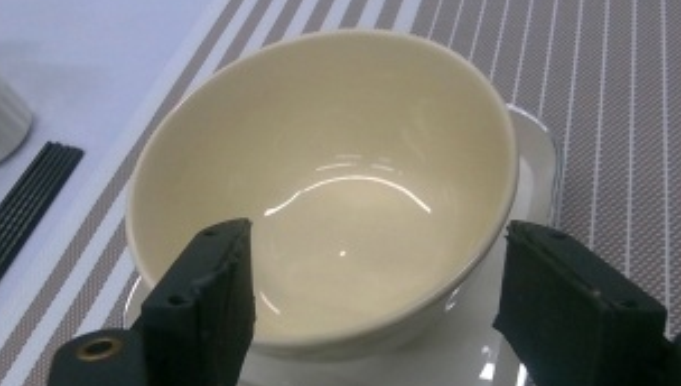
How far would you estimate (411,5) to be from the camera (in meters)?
0.301

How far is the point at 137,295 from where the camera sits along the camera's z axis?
0.215 meters

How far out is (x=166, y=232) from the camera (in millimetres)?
161

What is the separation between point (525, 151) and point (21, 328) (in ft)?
0.799

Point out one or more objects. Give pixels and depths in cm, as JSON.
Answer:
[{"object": "striped mat", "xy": [630, 86], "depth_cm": 23.1}, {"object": "cream bowl", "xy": [330, 187], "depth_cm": 20.7}]

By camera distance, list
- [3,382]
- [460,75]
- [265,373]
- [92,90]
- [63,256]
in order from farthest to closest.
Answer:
[92,90]
[63,256]
[3,382]
[265,373]
[460,75]

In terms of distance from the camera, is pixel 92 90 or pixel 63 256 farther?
pixel 92 90

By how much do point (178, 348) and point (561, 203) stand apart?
17.8 cm

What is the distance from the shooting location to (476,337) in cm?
17.7

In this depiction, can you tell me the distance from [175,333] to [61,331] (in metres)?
0.184

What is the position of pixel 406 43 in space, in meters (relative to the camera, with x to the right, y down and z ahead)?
(0.023, -0.052, 0.173)

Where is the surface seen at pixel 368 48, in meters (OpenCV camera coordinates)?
(0.010, -0.053, 0.182)

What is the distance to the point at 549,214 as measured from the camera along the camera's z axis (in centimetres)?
19.8

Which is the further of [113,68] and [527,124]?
[113,68]

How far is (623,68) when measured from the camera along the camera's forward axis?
0.783ft

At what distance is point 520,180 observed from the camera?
213mm

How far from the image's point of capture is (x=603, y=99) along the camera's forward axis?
230mm

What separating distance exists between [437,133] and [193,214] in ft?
0.310
